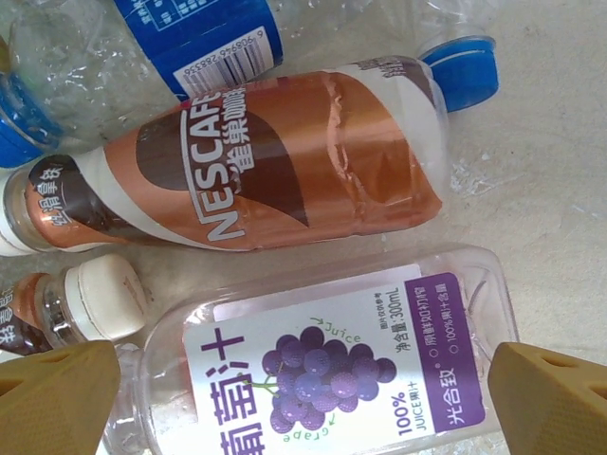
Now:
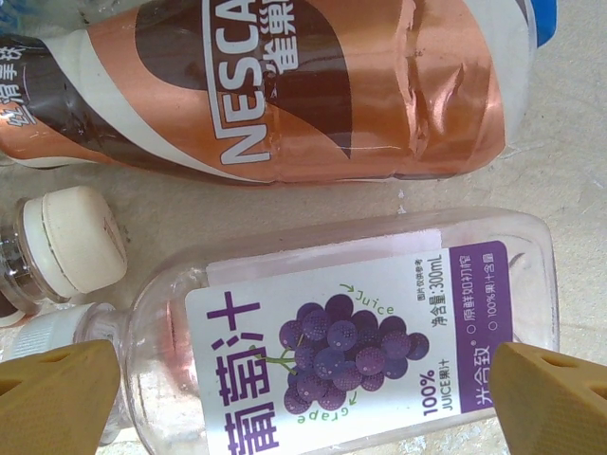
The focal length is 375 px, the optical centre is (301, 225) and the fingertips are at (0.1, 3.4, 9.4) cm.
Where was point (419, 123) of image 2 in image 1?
[358, 196]
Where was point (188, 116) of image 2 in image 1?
[177, 209]
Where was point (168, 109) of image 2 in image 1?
[162, 205]
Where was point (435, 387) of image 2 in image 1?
[407, 408]
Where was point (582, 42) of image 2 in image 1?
[542, 80]
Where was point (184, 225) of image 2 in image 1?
[196, 283]
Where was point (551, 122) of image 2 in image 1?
[521, 157]
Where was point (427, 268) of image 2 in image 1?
[386, 300]
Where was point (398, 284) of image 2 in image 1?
[362, 316]
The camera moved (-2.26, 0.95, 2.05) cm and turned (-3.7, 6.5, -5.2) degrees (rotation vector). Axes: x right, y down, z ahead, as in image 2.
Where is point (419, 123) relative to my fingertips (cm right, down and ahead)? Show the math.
In image 1: (358, 196)
Lens distortion: small
Corrected for the turn = (358, 196) rotated by (3.7, -6.5, 5.2) degrees = (319, 175)
Parallax in x = 319 - 419 = -100 px
Pixels from centre = 319 - 301 = 18 px
Depth = (focal length · move right - pixels from centre · move ahead) / parallax = (375 · (-2.26) - 18 · 2.05) / (-100) = (-847.5 - 36.9) / (-100) = -884.4 / (-100) = 8.8 cm
Right of the camera = (x - centre x) · depth / focal length = (419 - 301) · 8.8 / 375 = 2.8 cm
Down from the camera = (y - centre y) · depth / focal length = (123 - 225) · 8.8 / 375 = -2.4 cm
Offset = (right, down, depth) - fingertips = (2.8, -2.4, 8.8) - (0.1, 3.4, 9.4) = (2.7, -5.8, -0.6) cm
Would the fingertips close on that exact spot? no
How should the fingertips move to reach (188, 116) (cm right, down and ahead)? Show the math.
In image 1: (177, 209)
Lens distortion: small
Corrected for the turn = (177, 209) rotated by (3.7, -6.5, 5.2) degrees = (130, 170)
Parallax in x = 130 - 188 = -58 px
Pixels from centre = 130 - 301 = -171 px
Depth = (focal length · move right - pixels from centre · move ahead) / parallax = (375 · (-2.26) - (-171) · 2.05) / (-58) = (-847.5 - (-350.55)) / (-58) = -496.95 / (-58) = 8.6 cm
Right of the camera = (x - centre x) · depth / focal length = (188 - 301) · 8.6 / 375 = -2.6 cm
Down from the camera = (y - centre y) · depth / focal length = (116 - 225) · 8.6 / 375 = -2.5 cm
Offset = (right, down, depth) - fingertips = (-2.6, -2.5, 8.6) - (0.1, 3.4, 9.4) = (-2.7, -5.9, -0.8) cm
Would the fingertips close on that exact spot? no
